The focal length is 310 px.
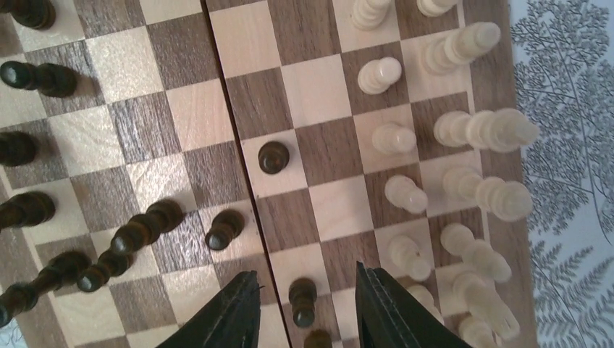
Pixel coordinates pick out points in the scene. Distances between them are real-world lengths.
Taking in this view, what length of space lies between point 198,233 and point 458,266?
0.144 m

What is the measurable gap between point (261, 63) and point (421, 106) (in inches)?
3.27

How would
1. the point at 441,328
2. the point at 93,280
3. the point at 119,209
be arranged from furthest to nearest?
the point at 119,209 > the point at 93,280 > the point at 441,328

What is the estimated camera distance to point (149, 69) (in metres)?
0.149

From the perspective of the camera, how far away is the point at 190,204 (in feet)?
0.529

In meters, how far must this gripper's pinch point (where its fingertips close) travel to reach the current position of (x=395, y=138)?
0.074

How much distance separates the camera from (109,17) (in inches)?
5.68

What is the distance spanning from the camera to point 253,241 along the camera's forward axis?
16.5 centimetres

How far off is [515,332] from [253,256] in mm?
130

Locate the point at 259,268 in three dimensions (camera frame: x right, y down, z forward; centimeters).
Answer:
(-2.6, 5.0, 16.8)

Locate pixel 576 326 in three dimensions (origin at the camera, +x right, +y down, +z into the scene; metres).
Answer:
(0.185, 0.103, 0.212)

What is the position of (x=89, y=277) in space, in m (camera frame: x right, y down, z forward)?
(-0.100, 0.046, 0.141)

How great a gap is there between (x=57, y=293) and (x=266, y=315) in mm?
114

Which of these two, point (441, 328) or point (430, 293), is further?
point (430, 293)

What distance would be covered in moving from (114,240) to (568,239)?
0.259 m

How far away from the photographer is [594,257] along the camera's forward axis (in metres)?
0.204

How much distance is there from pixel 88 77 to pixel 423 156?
171mm

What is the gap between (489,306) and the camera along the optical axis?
0.148m

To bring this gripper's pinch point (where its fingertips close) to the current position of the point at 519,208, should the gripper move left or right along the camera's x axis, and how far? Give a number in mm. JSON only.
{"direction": "right", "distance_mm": 79}

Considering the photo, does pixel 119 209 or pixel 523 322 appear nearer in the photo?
pixel 119 209

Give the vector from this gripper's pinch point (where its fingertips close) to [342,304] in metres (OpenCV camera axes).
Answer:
(0.017, 0.038, 0.079)

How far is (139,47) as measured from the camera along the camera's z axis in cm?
14.7

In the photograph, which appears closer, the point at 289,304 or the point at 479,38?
the point at 479,38

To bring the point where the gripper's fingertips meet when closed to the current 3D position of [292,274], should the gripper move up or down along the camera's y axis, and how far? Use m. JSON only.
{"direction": "down", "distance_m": 0.019}

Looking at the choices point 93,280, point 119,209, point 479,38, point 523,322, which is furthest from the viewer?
point 523,322

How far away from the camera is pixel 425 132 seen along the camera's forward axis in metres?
0.160

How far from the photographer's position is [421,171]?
0.163m
